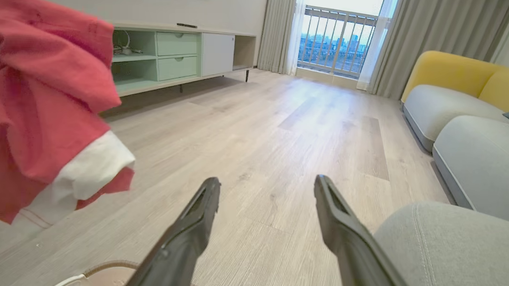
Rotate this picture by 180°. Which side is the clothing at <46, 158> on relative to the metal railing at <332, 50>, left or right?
right
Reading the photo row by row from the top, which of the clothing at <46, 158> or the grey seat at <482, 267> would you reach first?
the clothing
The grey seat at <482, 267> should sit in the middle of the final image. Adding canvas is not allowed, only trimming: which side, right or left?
left
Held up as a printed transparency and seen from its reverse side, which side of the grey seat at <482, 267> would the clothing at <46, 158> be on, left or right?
right
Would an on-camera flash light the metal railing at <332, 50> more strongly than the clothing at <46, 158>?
no
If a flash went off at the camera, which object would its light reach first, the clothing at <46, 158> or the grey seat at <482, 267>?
the clothing
